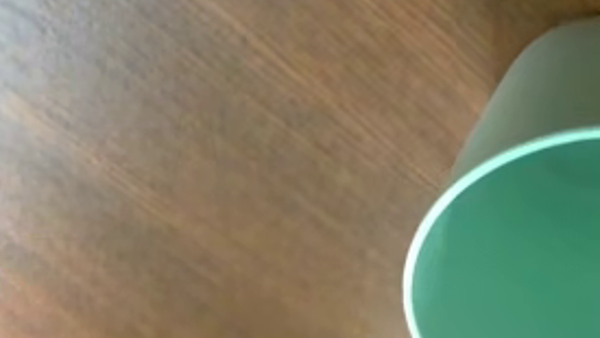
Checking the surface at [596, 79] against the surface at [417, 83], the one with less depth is the surface at [596, 79].
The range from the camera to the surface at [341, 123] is 8.4 inches.
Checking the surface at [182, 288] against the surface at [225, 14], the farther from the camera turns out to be the surface at [182, 288].
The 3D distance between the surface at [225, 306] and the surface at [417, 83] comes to 4.6 inches.
